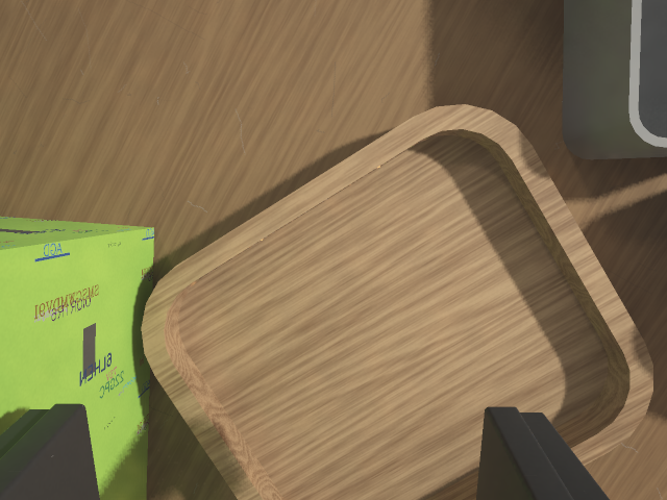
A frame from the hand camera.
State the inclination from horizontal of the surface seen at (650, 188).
0°
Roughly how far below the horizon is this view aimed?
84°
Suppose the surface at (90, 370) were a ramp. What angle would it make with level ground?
90°
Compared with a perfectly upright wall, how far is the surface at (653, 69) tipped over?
90°
